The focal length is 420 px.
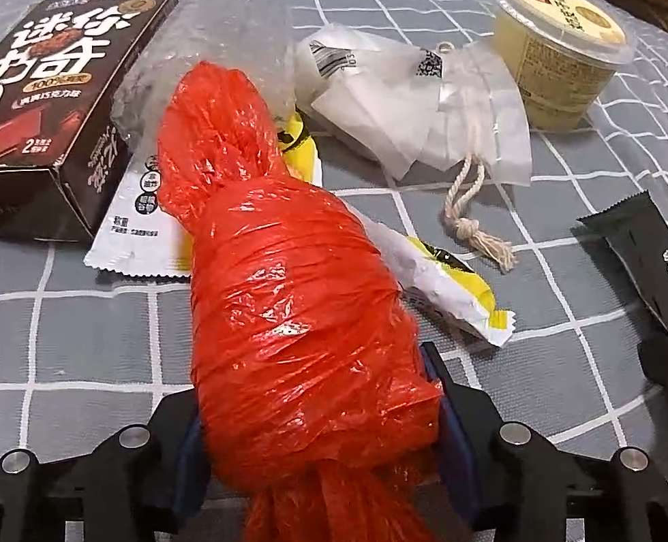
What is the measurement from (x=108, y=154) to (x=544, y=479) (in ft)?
0.557

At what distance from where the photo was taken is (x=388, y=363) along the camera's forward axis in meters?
0.083

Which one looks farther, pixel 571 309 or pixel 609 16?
pixel 609 16

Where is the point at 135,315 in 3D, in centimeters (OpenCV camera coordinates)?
(-6.7, 1.6, 13.1)

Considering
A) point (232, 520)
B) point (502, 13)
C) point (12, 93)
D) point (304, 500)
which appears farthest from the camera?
point (502, 13)

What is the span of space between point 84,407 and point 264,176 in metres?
0.092

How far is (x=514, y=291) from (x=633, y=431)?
0.231ft

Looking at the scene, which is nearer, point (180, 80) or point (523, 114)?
point (180, 80)

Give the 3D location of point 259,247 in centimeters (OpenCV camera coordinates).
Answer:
(-1.5, -0.5, 8.6)

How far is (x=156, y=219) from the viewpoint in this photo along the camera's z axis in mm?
146

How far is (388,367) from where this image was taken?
0.271ft

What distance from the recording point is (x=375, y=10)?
0.271 m

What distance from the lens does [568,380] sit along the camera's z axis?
122 mm

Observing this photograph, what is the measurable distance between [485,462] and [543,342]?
76mm

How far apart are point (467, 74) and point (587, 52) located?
0.064 m

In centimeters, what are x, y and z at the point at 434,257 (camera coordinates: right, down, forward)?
(3.1, -0.4, 12.9)

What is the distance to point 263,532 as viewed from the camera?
0.071 m

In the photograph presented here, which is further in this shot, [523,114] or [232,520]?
[523,114]

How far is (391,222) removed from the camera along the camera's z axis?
159mm

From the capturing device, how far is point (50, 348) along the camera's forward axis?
0.120 metres

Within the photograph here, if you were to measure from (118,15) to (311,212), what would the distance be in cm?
16.5

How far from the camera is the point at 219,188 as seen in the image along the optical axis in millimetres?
103

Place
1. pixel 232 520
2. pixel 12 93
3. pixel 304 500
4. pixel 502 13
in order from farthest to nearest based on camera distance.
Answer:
pixel 502 13, pixel 12 93, pixel 232 520, pixel 304 500
